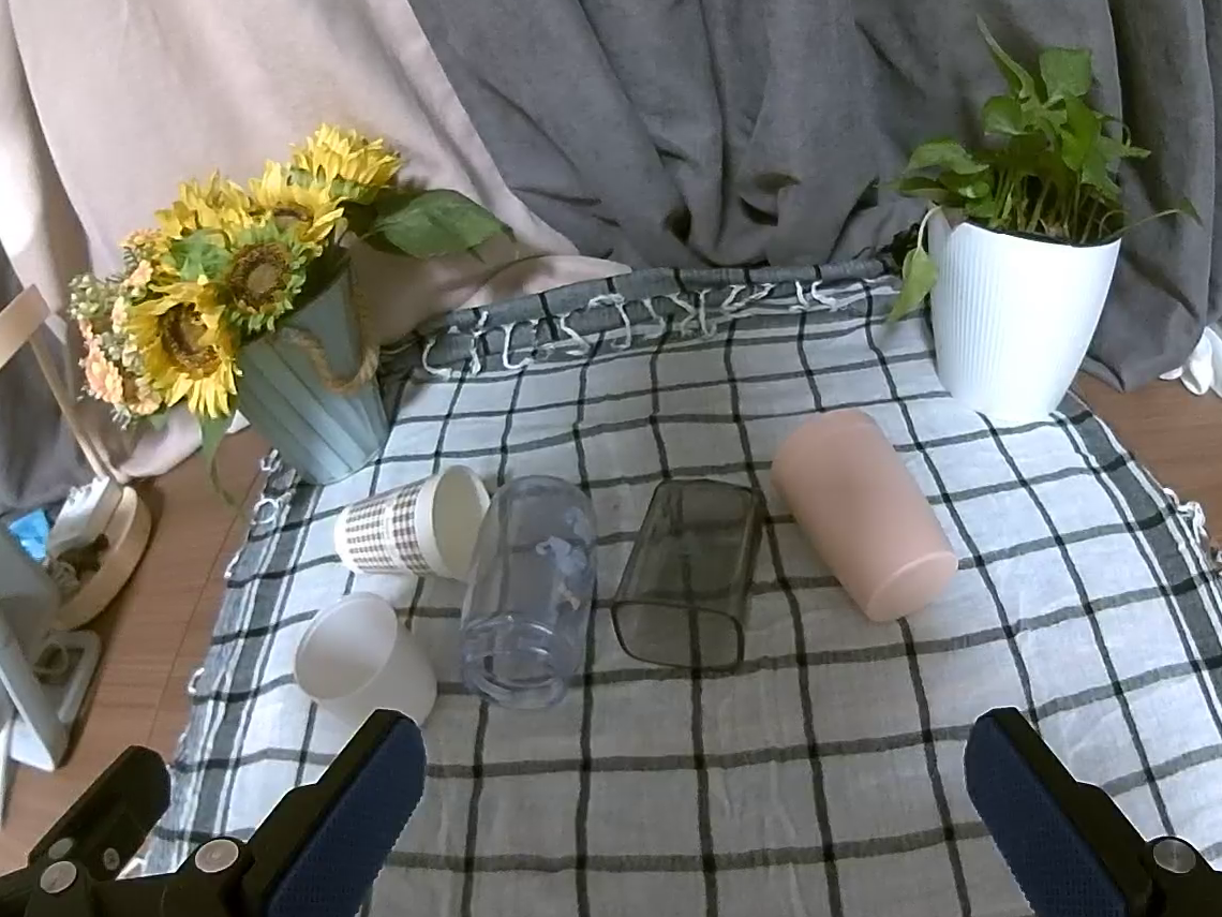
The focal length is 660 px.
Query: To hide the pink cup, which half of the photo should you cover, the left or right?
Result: Right.
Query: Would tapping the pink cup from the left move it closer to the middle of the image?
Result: No.
